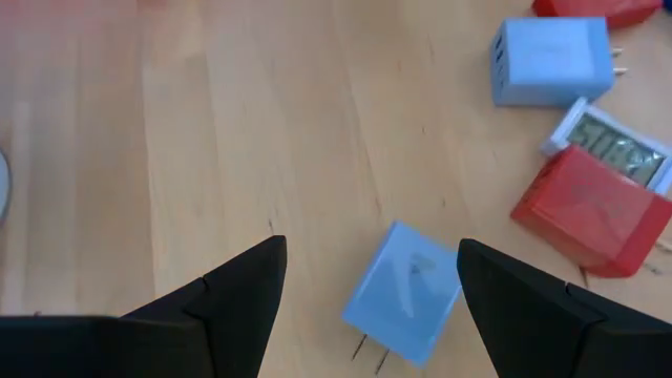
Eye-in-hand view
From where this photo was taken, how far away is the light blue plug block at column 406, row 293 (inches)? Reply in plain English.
6.4 inches from the camera.
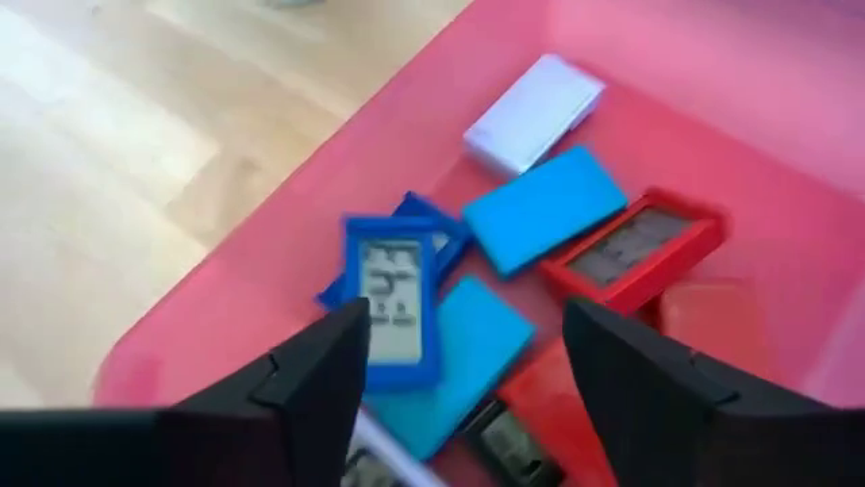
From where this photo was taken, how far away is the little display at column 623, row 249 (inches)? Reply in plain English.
6.6 inches from the camera.
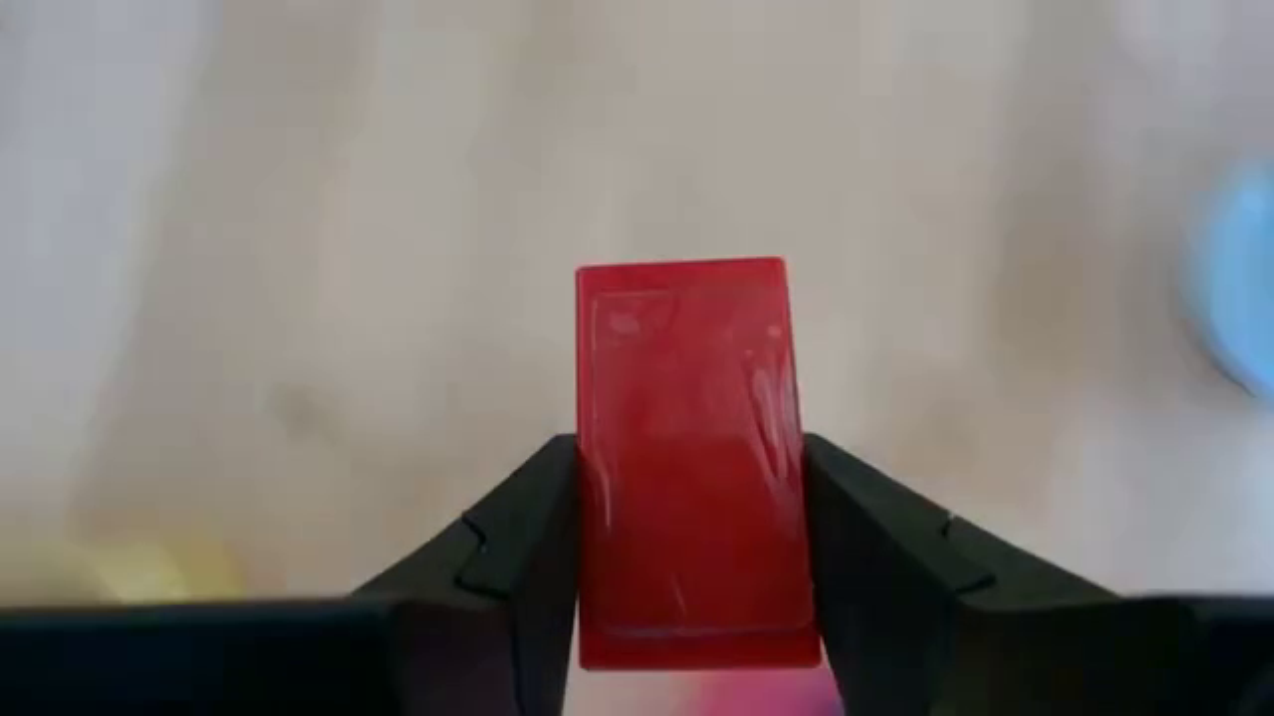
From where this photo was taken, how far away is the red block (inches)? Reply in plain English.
3.5 inches from the camera.
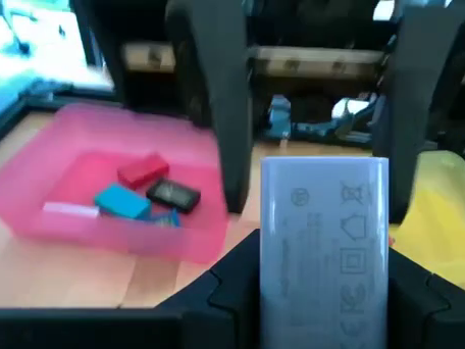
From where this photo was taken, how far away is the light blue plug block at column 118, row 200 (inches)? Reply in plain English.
15.9 inches from the camera.
